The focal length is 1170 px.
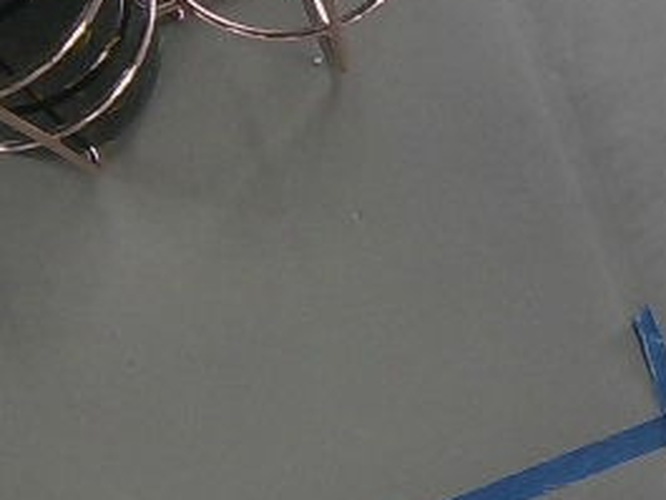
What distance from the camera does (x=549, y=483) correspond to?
0.392 metres

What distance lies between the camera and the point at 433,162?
0.402 meters

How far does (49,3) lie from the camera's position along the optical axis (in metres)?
0.296

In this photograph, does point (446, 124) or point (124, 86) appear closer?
point (124, 86)

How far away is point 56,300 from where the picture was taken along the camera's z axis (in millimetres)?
400

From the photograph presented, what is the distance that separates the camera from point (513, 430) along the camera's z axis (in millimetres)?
394

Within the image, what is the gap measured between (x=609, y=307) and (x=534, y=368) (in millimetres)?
33

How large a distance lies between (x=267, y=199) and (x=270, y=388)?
2.45 inches

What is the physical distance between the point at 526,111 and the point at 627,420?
0.111 meters

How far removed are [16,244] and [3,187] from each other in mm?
20

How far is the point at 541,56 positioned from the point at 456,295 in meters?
0.090

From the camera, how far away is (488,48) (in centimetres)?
40.5

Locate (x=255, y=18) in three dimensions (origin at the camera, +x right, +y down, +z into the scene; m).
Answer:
(-0.027, -0.080, 0.407)

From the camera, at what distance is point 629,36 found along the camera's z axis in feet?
1.328

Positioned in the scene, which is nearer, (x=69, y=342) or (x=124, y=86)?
(x=124, y=86)

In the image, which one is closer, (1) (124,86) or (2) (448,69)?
(1) (124,86)

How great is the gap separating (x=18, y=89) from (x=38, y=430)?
0.128m

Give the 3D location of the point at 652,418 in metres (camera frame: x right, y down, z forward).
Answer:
(0.108, 0.057, 0.393)

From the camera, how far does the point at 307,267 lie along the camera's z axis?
400 millimetres

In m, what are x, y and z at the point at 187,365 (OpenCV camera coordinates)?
(-0.047, 0.037, 0.397)

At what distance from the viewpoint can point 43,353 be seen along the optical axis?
0.398 meters
